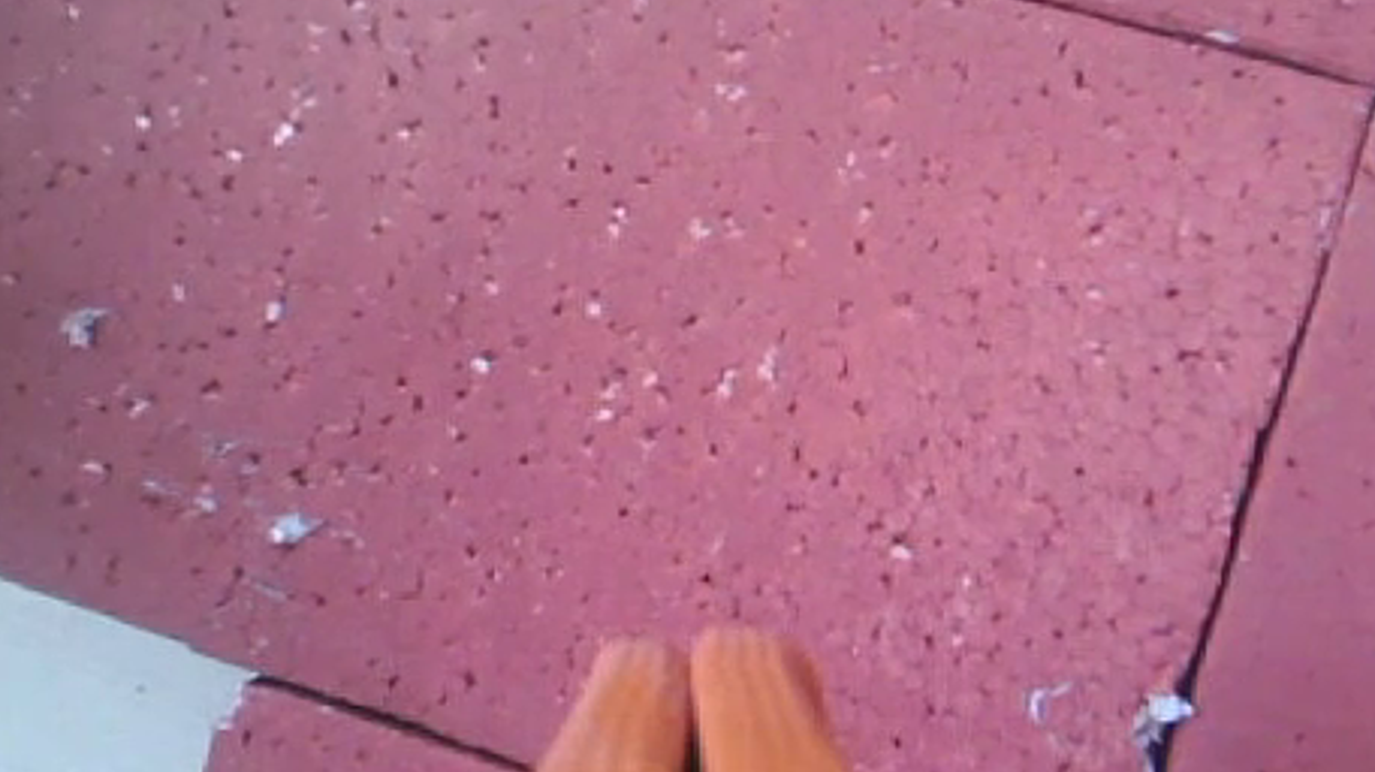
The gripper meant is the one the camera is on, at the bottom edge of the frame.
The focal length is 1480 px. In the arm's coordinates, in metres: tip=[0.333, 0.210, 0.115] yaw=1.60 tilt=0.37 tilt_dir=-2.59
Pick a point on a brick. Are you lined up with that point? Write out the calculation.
Brick: at (646, 266)
Spot straight below the gripper: (803, 567)
Gap right in the picture: about -0.024 m
Gap up in the picture: about 0.041 m
Picture right, in the arm's axes = (cos(yaw), sin(yaw)) = (cos(1.60), sin(1.60)) = (-0.029, 1.000)
Picture up, in the arm's axes = (-sin(yaw), cos(yaw)) = (-1.000, -0.029)
Move = gap right * picture right + gap up * picture up = -0.024 * (-0.029, 1.000) + 0.041 * (-1.000, -0.029) = (-0.040, -0.025) m
New position = tip + move = (0.333, 0.210) + (-0.040, -0.025) = (0.293, 0.185) m
Distance to move = sqrt((-0.040)^2 + (-0.025)^2) = 0.047 m
Lined up (within 0.02 m)? 0.047 >= 0.02, so no
